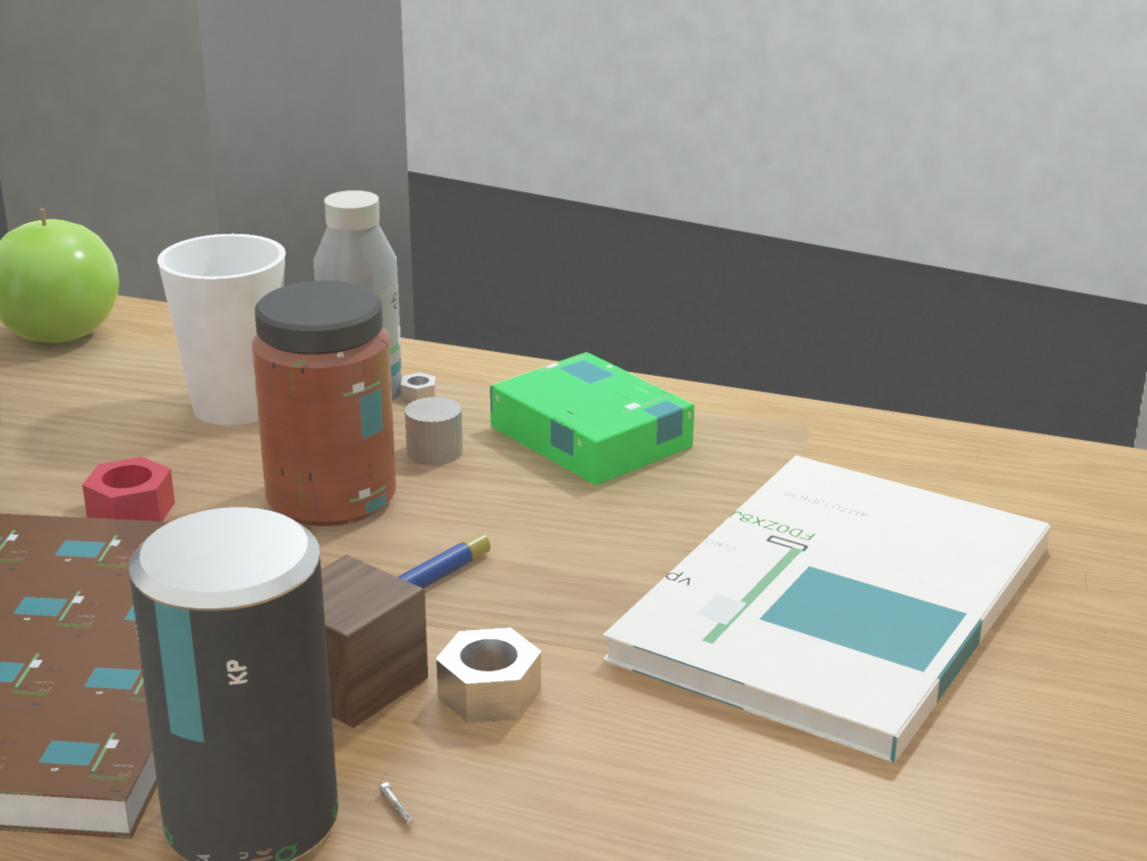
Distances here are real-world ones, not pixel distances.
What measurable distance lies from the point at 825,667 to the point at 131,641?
29.7 centimetres

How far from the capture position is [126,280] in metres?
2.152

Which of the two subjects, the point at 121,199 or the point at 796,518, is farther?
the point at 121,199

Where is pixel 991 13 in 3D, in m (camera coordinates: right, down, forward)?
(0.823, -0.819, 3.312)

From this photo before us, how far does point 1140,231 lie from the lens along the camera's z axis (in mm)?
3341

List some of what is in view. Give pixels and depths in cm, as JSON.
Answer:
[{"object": "nut", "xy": [129, 491], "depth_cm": 83.7}, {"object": "cap", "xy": [434, 430], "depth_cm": 89.8}]

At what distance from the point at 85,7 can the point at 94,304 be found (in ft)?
3.615

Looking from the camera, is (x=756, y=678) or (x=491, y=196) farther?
(x=491, y=196)

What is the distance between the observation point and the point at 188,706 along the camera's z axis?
58.3 cm

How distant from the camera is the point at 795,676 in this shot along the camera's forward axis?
27.93 inches

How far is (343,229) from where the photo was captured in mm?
931

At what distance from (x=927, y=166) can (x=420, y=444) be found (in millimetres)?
2779

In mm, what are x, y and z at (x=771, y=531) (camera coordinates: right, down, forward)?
(96, 49, 818)

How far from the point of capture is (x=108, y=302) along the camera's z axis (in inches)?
40.86

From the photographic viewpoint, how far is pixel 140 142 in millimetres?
2055

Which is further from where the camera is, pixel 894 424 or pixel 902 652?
pixel 894 424

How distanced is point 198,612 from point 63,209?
5.554 ft

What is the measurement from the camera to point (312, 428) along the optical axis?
0.817m
